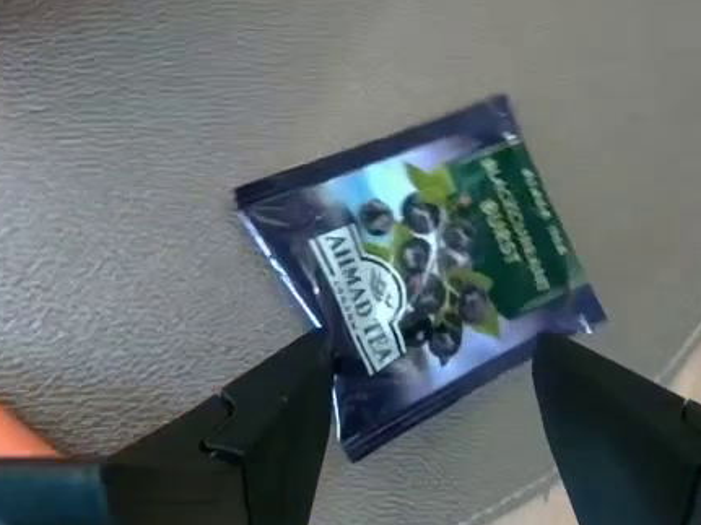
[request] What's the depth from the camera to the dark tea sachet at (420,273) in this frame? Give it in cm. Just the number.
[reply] 12.0
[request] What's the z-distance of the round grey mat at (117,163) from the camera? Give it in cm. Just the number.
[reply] 11.4
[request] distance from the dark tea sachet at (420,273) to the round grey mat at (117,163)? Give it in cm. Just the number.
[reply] 6.9
